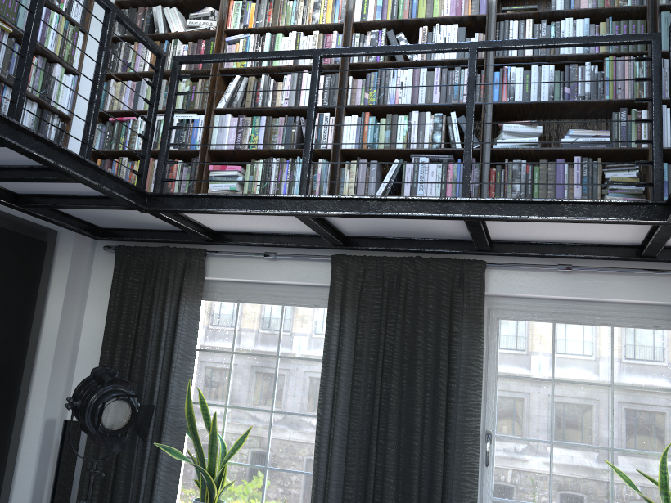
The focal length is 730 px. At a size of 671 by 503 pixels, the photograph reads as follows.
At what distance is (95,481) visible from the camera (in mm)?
4591

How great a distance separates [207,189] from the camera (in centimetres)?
469

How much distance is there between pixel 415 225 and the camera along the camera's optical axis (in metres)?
4.07

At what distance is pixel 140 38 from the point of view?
3851 millimetres

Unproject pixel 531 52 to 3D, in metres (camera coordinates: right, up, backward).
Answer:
(1.16, 1.17, -4.25)

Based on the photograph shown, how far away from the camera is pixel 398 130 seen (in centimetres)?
437

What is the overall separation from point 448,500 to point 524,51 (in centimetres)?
262

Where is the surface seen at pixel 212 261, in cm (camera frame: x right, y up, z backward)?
(-82, -6, -483)

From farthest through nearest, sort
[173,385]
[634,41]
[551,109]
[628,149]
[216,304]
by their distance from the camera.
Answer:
[216,304] → [173,385] → [551,109] → [628,149] → [634,41]

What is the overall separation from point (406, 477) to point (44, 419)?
2.32 m

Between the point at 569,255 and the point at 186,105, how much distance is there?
103 inches

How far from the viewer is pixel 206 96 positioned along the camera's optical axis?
4.79m

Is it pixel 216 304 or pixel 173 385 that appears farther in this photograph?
pixel 216 304

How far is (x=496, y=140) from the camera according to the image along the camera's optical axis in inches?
169

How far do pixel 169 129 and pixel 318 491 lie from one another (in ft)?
7.34

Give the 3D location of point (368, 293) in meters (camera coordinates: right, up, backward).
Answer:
(0.20, -0.25, -4.39)

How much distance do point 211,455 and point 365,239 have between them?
1611 mm

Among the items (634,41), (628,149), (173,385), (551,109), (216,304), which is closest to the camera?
(634,41)

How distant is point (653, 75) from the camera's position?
337 centimetres

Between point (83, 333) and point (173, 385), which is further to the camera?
point (83, 333)

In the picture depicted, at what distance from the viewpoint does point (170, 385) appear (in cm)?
465

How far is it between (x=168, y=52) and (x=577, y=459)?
3653 mm
